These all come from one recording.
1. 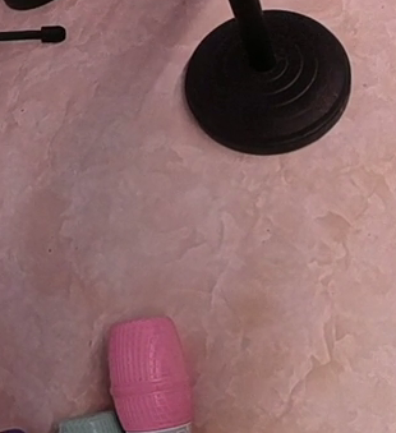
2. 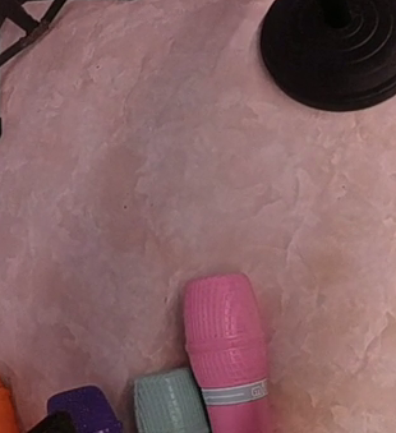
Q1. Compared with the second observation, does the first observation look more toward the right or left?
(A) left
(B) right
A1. (B)

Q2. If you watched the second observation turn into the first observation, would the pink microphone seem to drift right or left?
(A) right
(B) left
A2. (B)

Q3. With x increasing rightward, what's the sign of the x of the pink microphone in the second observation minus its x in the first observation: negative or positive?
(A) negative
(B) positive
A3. (B)

